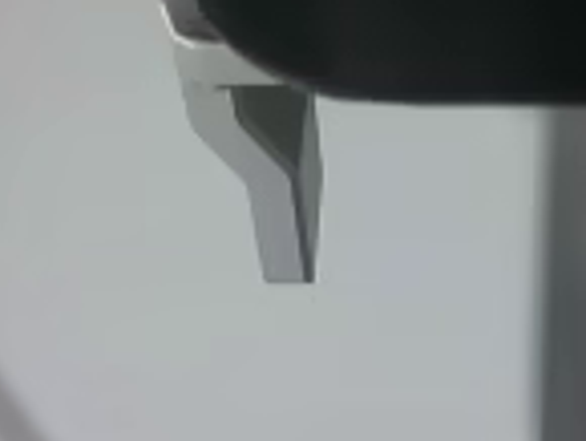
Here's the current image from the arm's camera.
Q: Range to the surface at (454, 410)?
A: About 41.4 cm
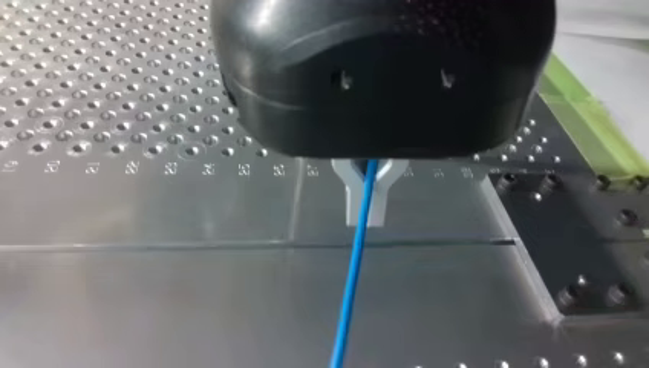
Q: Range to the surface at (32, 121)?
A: About 26.7 cm
